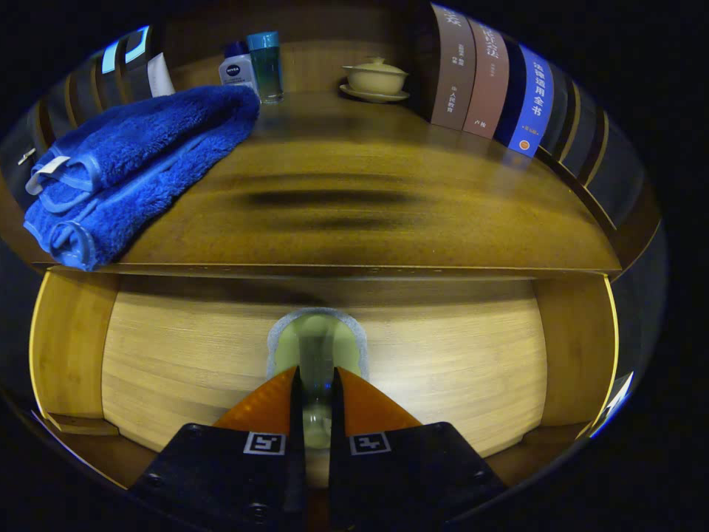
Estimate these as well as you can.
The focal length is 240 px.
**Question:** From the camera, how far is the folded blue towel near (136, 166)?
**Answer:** 73 mm

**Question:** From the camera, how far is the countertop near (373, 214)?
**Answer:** 101 mm

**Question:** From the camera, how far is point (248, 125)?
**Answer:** 143 mm

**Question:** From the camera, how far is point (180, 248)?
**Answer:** 83 mm

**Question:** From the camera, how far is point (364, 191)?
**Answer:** 110 mm

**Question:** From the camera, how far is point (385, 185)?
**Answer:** 115 mm

